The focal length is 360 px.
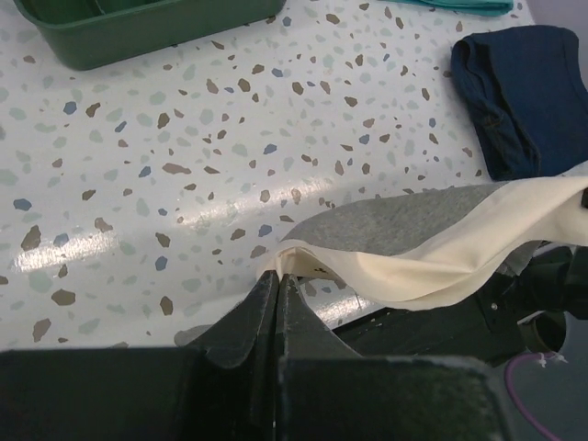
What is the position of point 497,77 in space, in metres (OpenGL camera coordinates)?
(0.292, 0.216, -0.524)

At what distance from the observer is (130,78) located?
410 millimetres

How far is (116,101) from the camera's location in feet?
1.315

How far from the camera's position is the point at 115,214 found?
14.99 inches

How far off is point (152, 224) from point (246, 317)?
0.329m

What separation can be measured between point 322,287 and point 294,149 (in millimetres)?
176

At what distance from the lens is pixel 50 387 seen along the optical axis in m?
0.031

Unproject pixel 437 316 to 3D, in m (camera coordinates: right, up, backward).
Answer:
(0.182, -0.122, -0.469)

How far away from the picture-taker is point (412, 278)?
0.611 feet

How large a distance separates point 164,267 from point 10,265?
142mm

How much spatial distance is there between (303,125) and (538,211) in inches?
12.26

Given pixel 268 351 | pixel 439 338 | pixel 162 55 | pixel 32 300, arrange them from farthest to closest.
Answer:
pixel 439 338, pixel 162 55, pixel 32 300, pixel 268 351

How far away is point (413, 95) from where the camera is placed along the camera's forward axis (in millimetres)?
530

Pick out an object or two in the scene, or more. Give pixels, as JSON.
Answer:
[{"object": "grey fabric", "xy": [395, 220]}, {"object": "cream band", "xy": [432, 248]}]

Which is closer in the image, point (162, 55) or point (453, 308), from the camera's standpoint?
point (162, 55)

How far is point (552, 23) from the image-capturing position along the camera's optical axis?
649 millimetres

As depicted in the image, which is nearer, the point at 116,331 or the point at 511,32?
the point at 116,331

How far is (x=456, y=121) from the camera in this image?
1.792ft
